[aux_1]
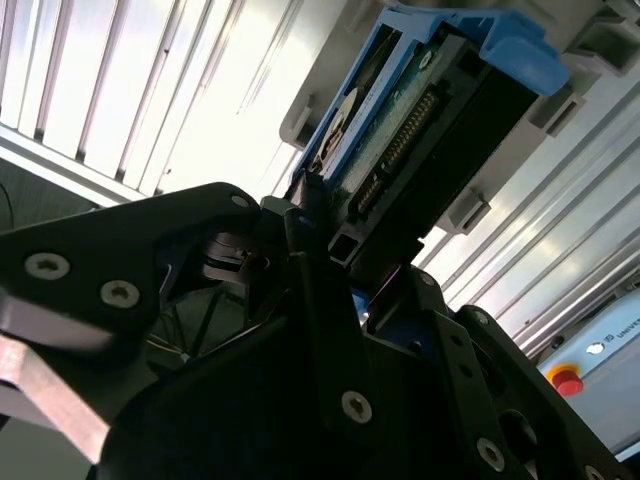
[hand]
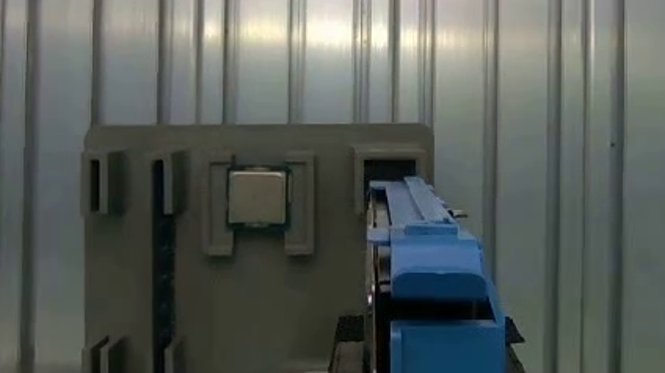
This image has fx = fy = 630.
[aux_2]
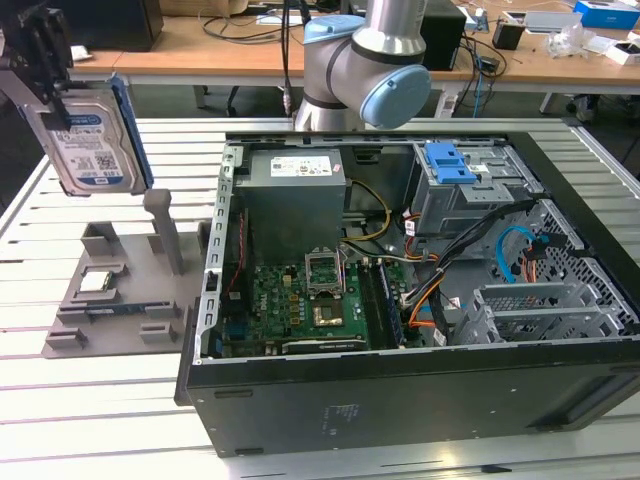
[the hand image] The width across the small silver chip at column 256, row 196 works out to 3.3 cm.
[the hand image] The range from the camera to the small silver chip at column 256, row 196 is 35.8 cm.
